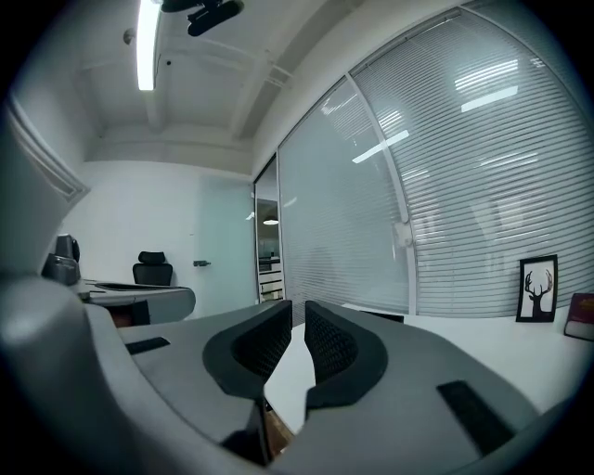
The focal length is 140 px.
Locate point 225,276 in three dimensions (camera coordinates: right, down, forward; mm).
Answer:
(-1118, 649, 1967)

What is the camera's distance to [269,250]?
2446 millimetres

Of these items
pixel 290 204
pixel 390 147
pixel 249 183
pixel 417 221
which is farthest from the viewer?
pixel 249 183

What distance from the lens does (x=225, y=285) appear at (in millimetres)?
1948

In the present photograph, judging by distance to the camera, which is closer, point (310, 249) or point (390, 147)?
point (390, 147)

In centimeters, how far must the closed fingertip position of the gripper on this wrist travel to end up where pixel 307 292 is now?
113.1

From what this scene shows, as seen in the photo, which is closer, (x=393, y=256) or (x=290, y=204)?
(x=393, y=256)

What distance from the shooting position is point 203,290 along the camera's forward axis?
5.737 ft

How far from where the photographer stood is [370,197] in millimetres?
712

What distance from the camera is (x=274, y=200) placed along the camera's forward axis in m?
2.584

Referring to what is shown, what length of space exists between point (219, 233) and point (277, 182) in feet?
3.995

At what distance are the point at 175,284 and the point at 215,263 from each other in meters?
0.666

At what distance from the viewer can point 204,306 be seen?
1.711 metres

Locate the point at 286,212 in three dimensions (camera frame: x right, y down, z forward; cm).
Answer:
(-12.9, -22.5, 142.8)

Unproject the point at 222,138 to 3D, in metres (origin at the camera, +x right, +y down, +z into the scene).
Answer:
(-1.518, -1.908, 2.263)

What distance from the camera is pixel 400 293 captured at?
1.874 ft

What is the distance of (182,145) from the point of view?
1833 millimetres

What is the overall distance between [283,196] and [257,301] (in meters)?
1.800

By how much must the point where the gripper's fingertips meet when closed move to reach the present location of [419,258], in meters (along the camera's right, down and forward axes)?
(0.551, 0.054, 0.405)

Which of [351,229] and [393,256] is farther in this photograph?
[351,229]

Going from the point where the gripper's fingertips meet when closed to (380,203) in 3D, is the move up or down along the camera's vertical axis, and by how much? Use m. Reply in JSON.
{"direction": "up", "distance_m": 0.216}

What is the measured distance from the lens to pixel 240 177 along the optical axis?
231.6cm

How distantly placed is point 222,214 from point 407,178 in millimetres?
2298

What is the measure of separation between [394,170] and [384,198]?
155 mm

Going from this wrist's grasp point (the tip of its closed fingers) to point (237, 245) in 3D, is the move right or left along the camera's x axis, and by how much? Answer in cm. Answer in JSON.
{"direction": "left", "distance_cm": 98.0}

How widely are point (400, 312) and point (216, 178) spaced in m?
2.752

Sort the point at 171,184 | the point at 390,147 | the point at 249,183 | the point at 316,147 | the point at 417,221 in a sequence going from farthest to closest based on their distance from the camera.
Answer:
the point at 249,183, the point at 171,184, the point at 316,147, the point at 390,147, the point at 417,221
